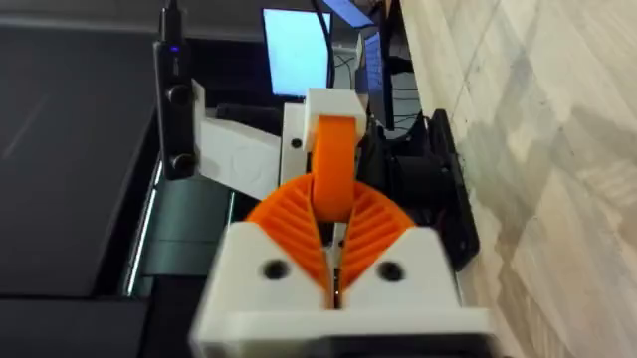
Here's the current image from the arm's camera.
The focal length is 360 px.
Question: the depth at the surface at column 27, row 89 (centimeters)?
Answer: 311.9

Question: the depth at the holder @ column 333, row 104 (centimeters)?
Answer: 24.2

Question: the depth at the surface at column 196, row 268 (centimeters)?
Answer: 305.1

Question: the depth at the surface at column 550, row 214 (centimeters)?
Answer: 25.8

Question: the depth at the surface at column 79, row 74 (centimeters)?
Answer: 324.7

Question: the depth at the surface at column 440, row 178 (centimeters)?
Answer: 41.2

